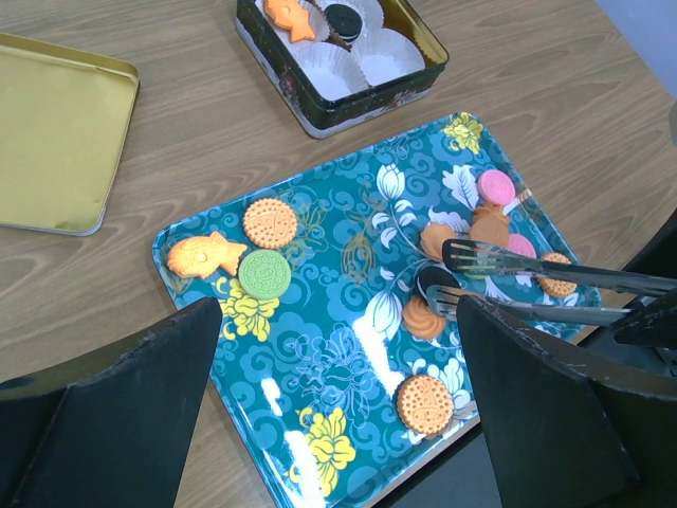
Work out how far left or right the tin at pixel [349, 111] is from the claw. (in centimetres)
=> Right by 1.0 centimetres
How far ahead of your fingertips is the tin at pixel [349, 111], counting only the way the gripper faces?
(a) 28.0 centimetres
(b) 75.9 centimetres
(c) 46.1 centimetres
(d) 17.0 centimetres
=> (a) 28.0 centimetres
